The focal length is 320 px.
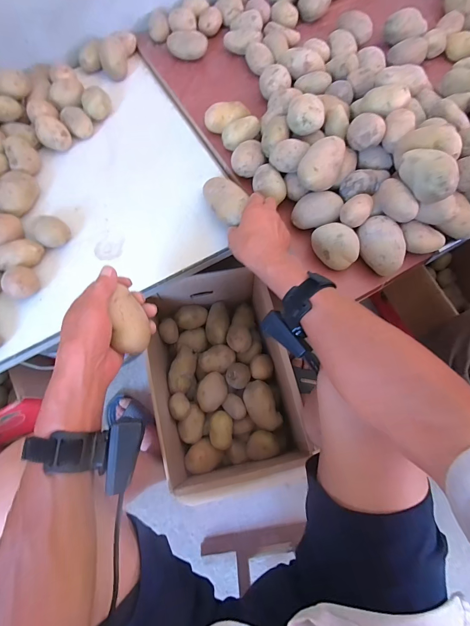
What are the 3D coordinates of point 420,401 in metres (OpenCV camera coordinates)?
(0.157, 0.075, 0.269)

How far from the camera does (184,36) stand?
0.651 metres

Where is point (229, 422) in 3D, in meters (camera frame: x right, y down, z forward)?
(-0.011, 0.243, 0.704)

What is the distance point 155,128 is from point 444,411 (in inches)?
26.75

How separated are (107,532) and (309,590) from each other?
258mm

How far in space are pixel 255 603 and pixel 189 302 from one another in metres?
0.556

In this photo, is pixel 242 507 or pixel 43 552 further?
pixel 242 507

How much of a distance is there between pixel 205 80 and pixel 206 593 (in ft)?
2.942

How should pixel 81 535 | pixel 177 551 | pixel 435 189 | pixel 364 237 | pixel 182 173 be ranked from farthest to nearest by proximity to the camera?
pixel 177 551
pixel 182 173
pixel 364 237
pixel 435 189
pixel 81 535

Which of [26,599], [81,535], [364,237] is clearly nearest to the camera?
[26,599]

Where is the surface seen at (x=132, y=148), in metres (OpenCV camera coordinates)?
(-0.206, -0.329, 0.634)

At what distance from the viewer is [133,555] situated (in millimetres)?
363

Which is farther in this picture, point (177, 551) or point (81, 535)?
point (177, 551)

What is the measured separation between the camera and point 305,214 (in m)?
0.504

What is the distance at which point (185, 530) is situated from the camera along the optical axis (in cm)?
75.1

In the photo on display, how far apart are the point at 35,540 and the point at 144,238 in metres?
0.433

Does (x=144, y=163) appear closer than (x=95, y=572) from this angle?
No

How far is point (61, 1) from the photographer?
605 mm

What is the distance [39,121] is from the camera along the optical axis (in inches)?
22.68

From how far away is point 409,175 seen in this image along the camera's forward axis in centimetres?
43.6

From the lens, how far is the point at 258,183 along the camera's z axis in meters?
0.526

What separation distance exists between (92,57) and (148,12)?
15.9 cm

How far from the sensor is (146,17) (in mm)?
687
